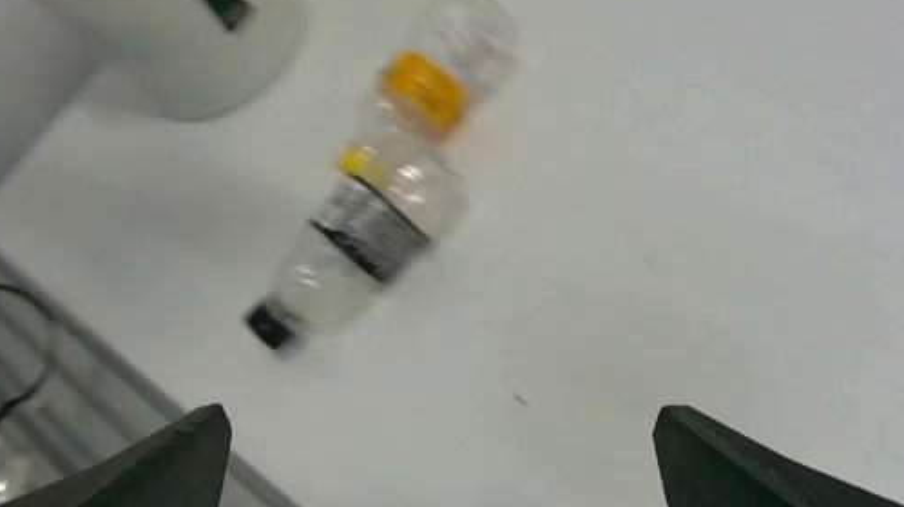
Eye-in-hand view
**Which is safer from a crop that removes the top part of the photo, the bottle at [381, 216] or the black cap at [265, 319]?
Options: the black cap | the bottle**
the black cap

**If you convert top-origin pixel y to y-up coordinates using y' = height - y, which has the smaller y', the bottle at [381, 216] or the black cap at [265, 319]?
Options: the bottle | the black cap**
the black cap

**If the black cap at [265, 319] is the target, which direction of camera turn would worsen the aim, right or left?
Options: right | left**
right

